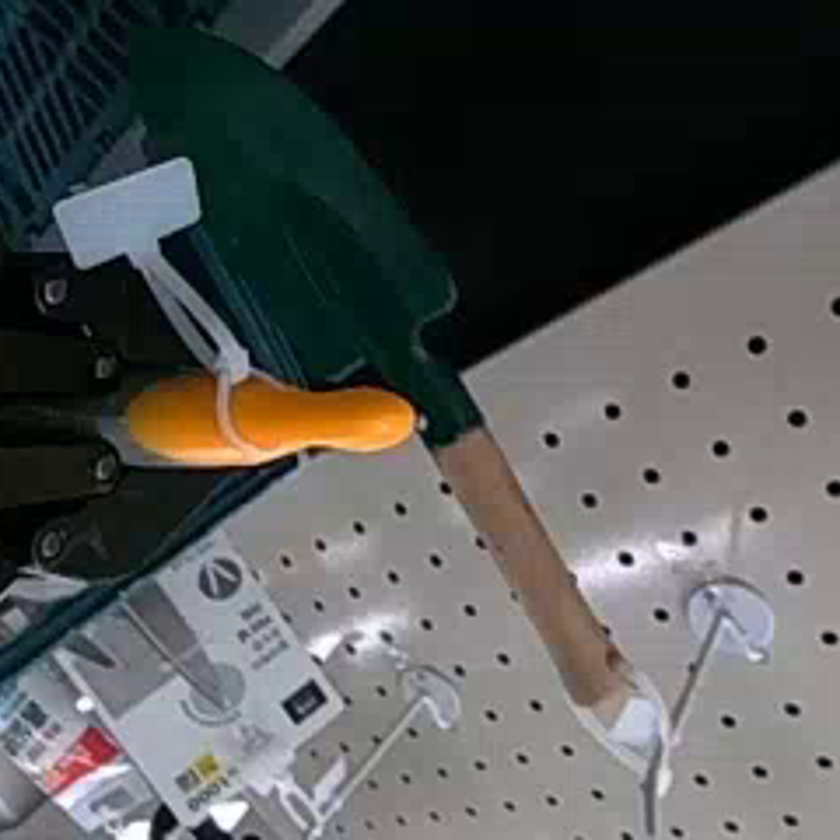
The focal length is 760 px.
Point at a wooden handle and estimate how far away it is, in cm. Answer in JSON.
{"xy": [470, 463], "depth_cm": 20.4}
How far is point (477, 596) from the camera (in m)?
0.346
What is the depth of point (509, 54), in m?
0.266
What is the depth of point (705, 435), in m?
0.271
